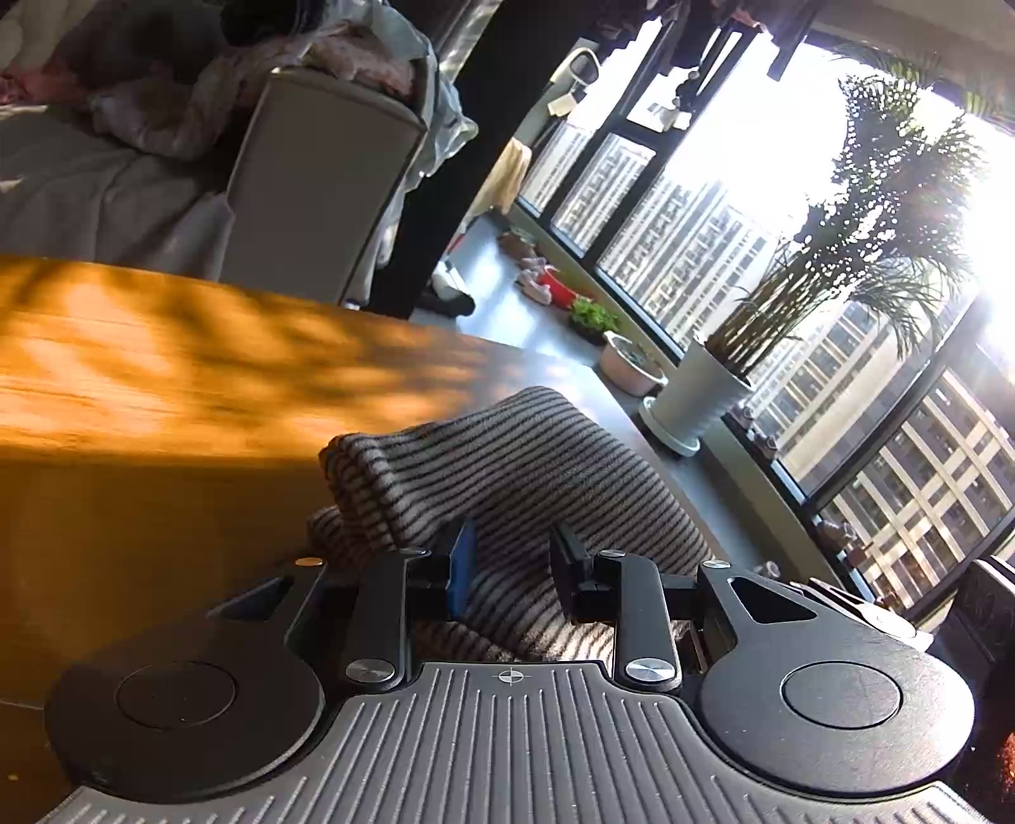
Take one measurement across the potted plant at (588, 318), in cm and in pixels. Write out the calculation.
True size ≈ 22.6 cm
Edge pixels: (571, 309), (610, 331)
Size in pixels = sqrt((610 - 571)^2 + (331 - 309)^2) = 45 px
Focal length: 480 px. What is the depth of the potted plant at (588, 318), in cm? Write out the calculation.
Depth = focal length * true size / size in pixels = 480 * 22.6 / 45 = 241.1 cm
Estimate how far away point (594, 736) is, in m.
0.048
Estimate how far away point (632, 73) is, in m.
2.667
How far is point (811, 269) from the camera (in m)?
1.490
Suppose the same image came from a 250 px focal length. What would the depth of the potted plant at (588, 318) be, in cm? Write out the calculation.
Depth = focal length * true size / size in pixels = 250 * 22.6 / 45 = 125.6 cm
